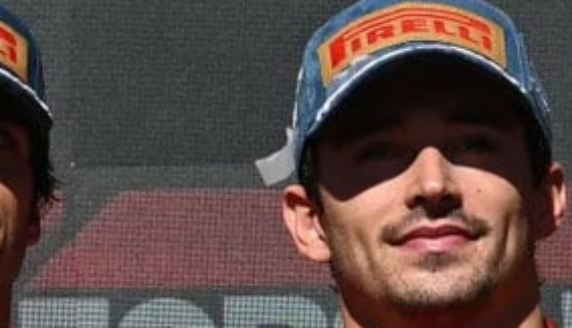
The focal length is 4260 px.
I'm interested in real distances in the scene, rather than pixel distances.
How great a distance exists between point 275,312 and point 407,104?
2.08 meters

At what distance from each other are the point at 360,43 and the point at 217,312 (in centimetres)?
207

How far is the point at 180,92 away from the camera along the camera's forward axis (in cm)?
777

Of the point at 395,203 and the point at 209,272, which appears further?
the point at 209,272

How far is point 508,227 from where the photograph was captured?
5.61 metres

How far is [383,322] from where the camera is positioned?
5710 millimetres

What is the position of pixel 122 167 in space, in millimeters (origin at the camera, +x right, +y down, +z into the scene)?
(-297, 6, 7747)

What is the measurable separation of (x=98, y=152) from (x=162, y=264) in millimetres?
233

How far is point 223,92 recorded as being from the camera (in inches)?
307

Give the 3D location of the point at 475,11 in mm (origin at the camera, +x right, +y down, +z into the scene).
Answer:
(261, -210, 5852)

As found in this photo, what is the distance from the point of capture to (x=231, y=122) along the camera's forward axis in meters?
7.78

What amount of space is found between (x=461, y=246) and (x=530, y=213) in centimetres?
29

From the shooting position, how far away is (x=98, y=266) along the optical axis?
25.3 ft

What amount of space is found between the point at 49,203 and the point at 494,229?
49.7 inches

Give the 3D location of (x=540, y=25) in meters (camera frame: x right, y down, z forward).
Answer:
(0.47, -0.25, 7.80)

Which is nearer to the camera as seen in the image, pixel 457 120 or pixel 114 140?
pixel 457 120

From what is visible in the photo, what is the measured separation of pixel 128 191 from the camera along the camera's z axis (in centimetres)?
774

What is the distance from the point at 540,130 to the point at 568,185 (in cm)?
197

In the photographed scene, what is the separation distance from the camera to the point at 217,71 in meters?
7.80

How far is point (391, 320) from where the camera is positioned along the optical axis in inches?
223
